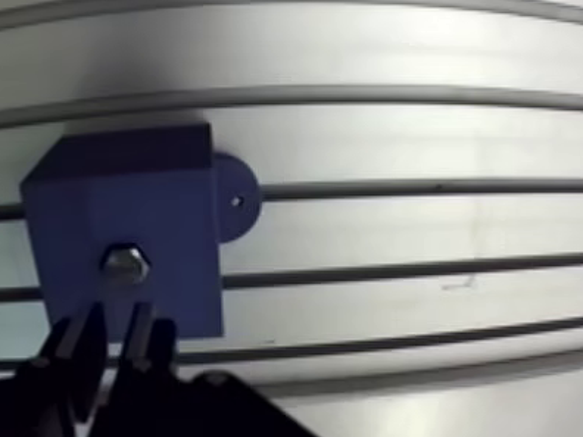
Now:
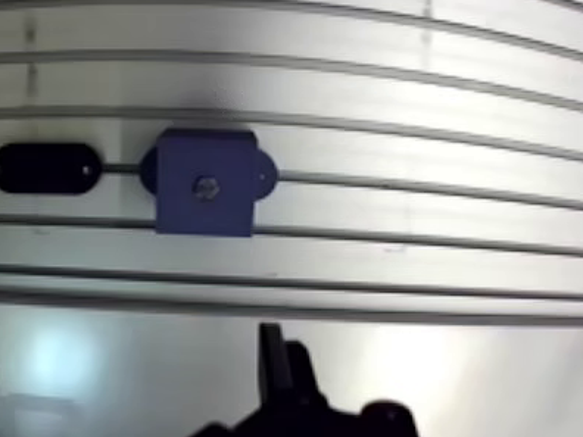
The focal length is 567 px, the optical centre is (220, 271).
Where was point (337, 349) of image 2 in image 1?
[373, 432]
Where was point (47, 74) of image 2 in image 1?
out of view
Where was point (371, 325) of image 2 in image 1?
[421, 395]
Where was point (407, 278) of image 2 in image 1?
[472, 321]
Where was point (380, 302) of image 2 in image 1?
[433, 357]
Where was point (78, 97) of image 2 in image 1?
out of view
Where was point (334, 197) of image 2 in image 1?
[359, 217]
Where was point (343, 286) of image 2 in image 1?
[378, 342]
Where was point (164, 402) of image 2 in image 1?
out of view
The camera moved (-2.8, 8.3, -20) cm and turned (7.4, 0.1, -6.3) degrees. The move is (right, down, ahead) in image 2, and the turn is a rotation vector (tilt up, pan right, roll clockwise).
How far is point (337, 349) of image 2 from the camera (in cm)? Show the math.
Same point in image 1: (373, 432)
Lens distortion: too large to triangulate
Depth by eye ≈ 52.9 cm
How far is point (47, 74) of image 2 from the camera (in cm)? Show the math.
Same point in image 1: out of view, so can't triangulate
Depth by eye ≈ 45.6 cm
